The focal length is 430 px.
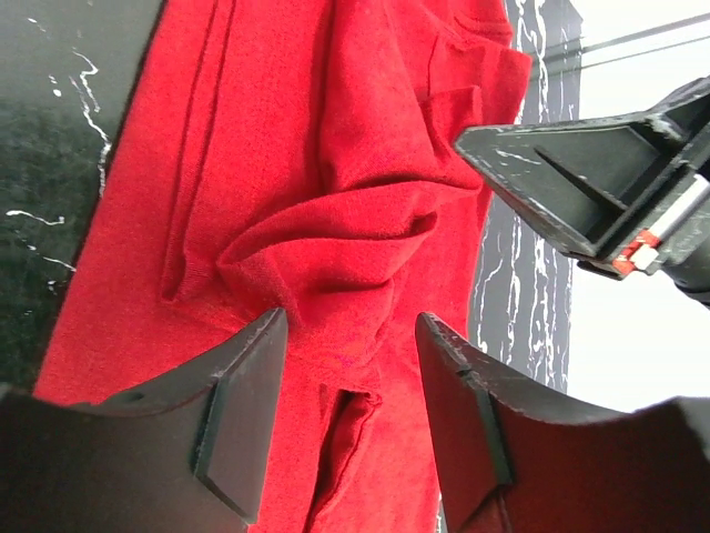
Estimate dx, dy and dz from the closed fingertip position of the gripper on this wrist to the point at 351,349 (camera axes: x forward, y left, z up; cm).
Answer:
(3.0, 0.0, -1.3)

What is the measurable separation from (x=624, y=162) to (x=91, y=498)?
216 millimetres

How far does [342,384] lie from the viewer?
190mm

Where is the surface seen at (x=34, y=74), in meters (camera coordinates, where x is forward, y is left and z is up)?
(0.123, 0.093, 0.056)

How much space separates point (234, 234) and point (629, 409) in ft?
1.69

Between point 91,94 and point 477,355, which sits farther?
point 91,94

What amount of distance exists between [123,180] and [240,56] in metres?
0.06

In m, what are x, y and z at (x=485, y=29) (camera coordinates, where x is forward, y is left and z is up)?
(0.280, -0.084, 0.158)

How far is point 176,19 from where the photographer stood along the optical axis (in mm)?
146

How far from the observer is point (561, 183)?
0.19m

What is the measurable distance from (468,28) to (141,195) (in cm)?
23.3

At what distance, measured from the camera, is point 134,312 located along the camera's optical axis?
0.461 feet

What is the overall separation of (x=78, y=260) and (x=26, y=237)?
1.5cm

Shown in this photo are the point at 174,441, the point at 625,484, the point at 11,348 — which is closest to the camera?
the point at 625,484

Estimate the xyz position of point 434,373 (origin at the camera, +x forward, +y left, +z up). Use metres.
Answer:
(0.124, -0.022, -0.029)

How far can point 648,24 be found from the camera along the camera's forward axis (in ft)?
1.48

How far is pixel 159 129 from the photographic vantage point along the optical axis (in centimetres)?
14.3

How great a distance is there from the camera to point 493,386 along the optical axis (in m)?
0.09

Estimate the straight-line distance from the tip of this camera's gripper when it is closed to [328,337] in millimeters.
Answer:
27

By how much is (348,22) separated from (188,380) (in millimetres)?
166

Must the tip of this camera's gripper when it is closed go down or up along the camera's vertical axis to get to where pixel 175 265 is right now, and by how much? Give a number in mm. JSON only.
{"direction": "up", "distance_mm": 21}

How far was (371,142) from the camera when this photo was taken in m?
0.18

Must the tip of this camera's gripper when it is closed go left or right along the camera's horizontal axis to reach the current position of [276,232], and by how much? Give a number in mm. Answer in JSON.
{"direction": "left", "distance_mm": 29}

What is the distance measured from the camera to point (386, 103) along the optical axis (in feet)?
0.61

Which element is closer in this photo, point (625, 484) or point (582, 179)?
point (625, 484)

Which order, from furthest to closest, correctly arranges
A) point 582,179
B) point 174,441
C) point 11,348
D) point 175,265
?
point 582,179
point 175,265
point 11,348
point 174,441
